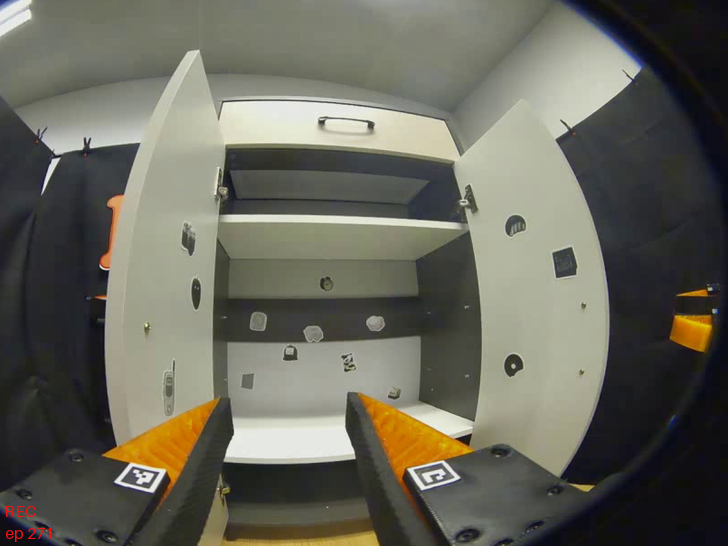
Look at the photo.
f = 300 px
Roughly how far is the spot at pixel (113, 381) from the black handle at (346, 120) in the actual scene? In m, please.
They're about 0.515 m apart.
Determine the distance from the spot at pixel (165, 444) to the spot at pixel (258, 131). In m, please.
It's about 0.480 m.
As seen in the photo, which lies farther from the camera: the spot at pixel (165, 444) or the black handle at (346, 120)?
The black handle at (346, 120) lies farther out.
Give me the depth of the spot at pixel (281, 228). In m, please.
Maybe 0.417 m.
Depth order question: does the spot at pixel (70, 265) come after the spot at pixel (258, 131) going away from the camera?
yes
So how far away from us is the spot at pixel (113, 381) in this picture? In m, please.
0.106 m.
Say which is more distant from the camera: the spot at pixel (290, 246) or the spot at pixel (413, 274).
The spot at pixel (413, 274).
